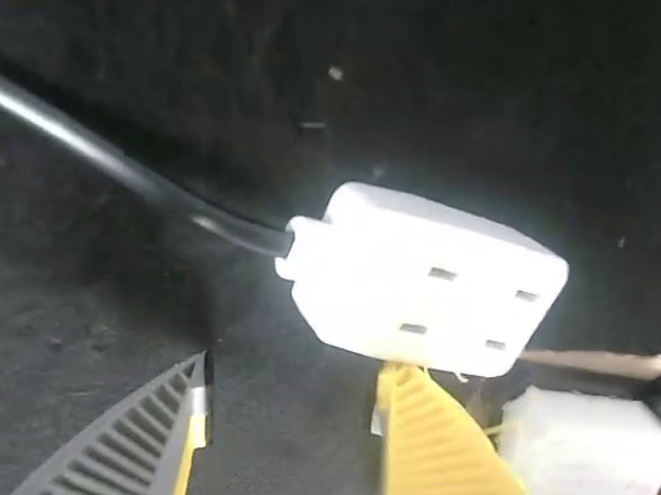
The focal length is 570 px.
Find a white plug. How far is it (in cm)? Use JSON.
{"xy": [403, 277], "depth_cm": 11.0}
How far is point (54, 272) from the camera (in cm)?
11.3
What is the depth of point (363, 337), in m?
0.12
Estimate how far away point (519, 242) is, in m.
0.11
